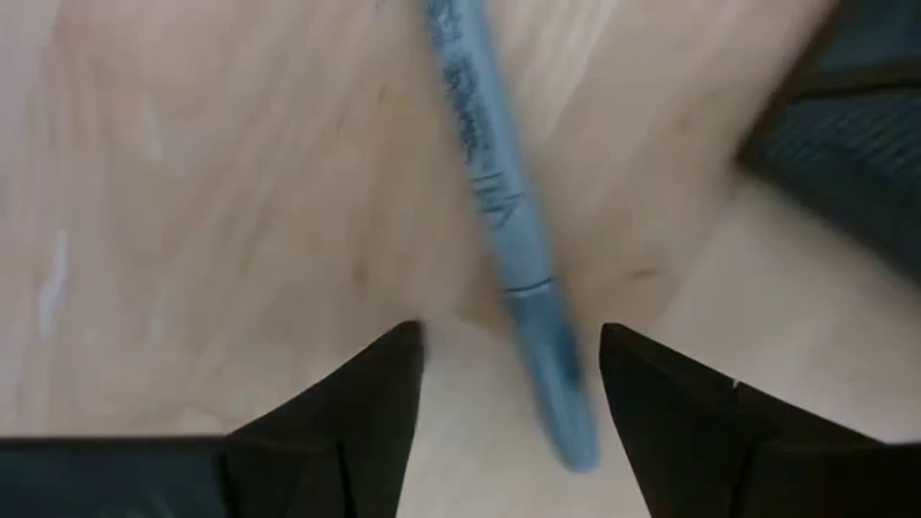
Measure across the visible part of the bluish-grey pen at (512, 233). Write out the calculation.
Real size ~ 1.2 cm
Endpoints: (489, 240), (542, 225)
Size in the image = sqrt((542 - 489)**2 + (240 - 225)**2) = 55 px
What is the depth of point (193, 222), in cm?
9.5
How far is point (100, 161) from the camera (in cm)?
9.0
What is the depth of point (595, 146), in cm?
10.2
